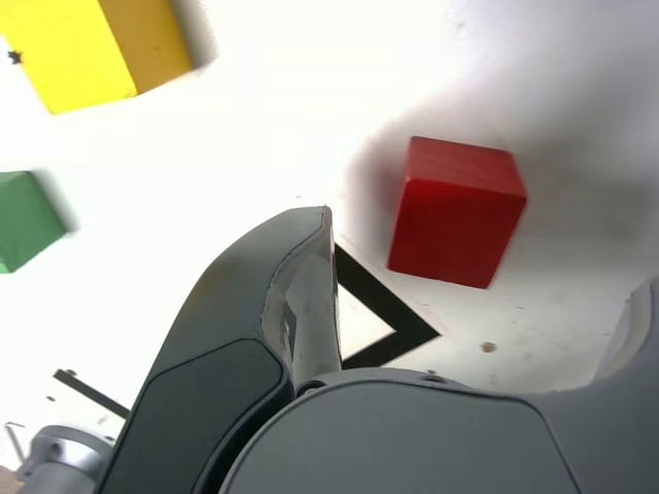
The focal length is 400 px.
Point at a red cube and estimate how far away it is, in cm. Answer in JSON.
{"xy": [458, 211], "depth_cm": 13.5}
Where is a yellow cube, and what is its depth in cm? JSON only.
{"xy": [98, 46], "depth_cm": 12.6}
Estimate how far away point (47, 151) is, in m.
0.205
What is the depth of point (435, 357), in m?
0.234
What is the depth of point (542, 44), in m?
0.137
